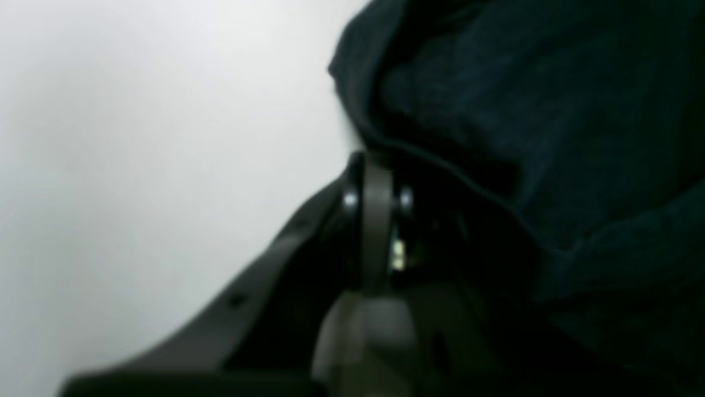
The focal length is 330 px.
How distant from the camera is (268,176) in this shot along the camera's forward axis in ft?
0.375

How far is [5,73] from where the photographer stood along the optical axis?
9.8cm

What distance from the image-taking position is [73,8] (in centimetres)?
9.7

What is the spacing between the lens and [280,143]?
0.370ft

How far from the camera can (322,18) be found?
106 mm

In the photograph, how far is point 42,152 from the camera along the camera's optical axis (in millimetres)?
104

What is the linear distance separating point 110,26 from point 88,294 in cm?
8.6

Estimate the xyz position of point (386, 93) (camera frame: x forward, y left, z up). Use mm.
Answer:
(105, -11, 34)

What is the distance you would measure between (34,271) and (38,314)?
0.050ft

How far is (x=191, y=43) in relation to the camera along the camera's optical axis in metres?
0.103

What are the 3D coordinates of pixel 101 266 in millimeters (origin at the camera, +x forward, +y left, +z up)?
(113, 83, -23)

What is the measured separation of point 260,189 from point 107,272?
0.188ft

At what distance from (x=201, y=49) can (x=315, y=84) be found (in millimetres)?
36

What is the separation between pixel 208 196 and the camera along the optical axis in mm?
113

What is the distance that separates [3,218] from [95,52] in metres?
0.059

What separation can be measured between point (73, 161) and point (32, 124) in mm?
15

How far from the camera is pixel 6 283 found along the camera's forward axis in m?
0.110

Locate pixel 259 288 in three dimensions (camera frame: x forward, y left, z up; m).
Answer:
(0.065, 0.018, -0.018)
